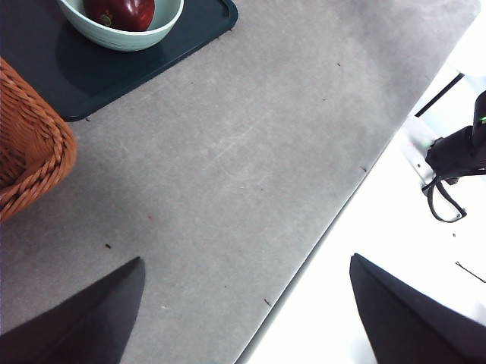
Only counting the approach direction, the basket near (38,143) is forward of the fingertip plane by 0.153 m.
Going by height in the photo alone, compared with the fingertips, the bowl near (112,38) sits higher.
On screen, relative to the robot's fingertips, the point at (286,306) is lower.
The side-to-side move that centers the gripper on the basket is 0.161 m to the left.
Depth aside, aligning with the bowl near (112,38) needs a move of 0.123 m to the left and 0.083 m up.
